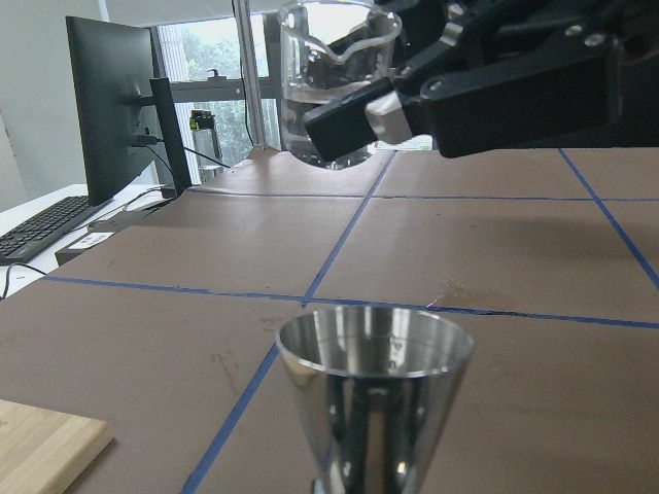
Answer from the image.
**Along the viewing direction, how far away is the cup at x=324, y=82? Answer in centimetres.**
18.4 cm

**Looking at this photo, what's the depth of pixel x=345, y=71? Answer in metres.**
0.183 m

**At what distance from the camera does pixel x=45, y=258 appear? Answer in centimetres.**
101.5 cm

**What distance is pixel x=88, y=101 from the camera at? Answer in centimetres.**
81.8 cm

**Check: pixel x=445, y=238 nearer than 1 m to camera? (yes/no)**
yes

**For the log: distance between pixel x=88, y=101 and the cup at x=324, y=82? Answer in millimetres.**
779 mm

